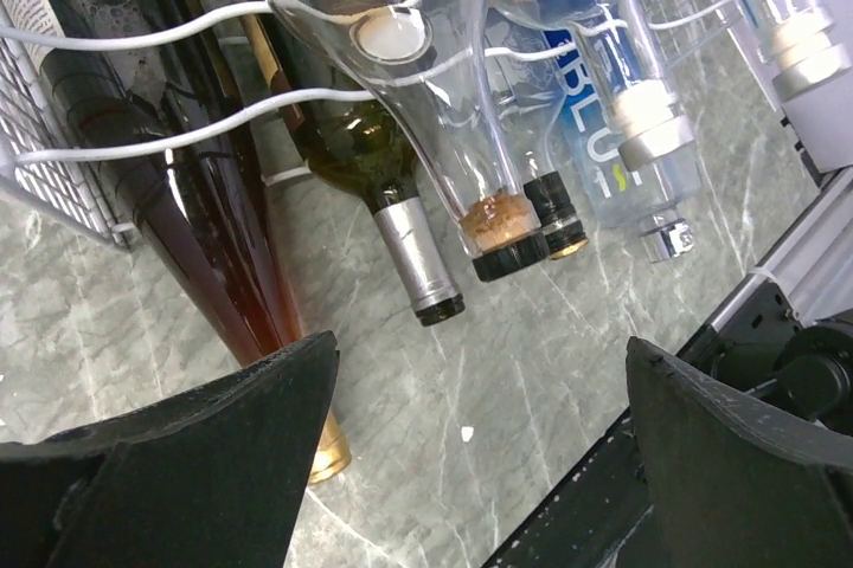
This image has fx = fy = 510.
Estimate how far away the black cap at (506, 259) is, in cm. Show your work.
Physical size ~ 2.7 cm
Opposite edges: (478, 272), (546, 243)
Size in the image = sqrt((546 - 478)**2 + (272 - 243)**2) = 74 px
Depth = focal length * physical size / size in the image = 510 * 2.7 / 74 = 18.6 cm
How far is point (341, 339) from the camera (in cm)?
30.9
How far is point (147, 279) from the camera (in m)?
0.271
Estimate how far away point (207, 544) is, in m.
0.085
